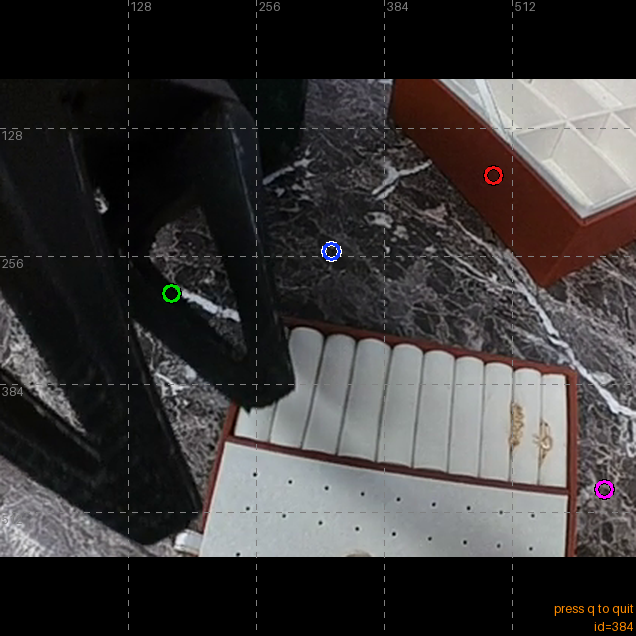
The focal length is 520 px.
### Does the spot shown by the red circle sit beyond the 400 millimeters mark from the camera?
no

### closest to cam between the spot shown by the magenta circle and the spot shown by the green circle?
the spot shown by the green circle

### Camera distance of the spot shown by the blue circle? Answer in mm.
approximately 287 millimeters

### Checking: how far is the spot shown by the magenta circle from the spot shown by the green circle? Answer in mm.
approximately 218 millimeters

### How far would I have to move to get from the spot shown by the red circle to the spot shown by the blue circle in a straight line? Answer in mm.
approximately 103 millimeters

